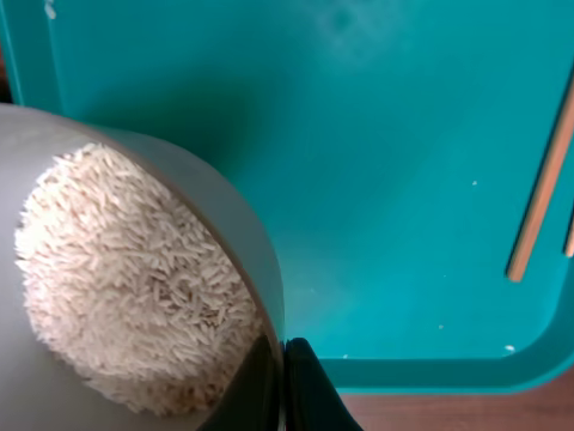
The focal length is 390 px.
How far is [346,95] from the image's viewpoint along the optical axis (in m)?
0.188

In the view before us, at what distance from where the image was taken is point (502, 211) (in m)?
0.208

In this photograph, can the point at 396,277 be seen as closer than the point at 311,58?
No

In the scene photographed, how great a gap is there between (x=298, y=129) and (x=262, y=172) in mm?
29

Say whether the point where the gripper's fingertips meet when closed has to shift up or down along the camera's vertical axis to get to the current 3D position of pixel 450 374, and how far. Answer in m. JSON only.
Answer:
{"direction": "down", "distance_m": 0.063}

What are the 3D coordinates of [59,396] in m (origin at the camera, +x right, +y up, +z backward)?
(-0.075, -0.060, -0.126)

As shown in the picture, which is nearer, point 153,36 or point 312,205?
point 153,36

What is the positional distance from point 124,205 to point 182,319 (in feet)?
0.128

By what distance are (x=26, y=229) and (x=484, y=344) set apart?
24.7 centimetres

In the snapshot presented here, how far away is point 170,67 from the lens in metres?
0.185

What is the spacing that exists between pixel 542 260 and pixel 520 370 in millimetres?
71

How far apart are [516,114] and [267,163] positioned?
0.125 metres

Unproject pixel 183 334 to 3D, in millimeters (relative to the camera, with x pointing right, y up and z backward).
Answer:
(-32, -37, -121)

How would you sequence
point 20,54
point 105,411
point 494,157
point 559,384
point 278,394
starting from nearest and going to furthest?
point 278,394 → point 105,411 → point 20,54 → point 494,157 → point 559,384

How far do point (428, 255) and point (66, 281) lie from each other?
177 mm

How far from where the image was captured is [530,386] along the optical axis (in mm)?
231

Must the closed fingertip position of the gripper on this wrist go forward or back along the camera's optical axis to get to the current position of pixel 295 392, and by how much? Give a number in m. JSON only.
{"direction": "back", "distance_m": 0.029}

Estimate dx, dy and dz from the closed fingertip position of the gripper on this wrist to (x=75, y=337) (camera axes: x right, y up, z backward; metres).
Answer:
(-0.069, -0.007, -0.033)

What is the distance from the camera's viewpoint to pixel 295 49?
182 millimetres

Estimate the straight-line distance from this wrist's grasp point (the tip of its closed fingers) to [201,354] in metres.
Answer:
0.037

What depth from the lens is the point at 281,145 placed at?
197 mm

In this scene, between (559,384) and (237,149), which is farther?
(559,384)

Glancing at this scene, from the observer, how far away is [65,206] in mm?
119

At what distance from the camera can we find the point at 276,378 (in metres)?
0.076

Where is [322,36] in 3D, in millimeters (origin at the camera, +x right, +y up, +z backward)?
(16, 83, -180)

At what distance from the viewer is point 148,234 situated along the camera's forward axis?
11.7 cm

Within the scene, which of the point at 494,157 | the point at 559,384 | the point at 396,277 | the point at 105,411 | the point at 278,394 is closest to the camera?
the point at 278,394
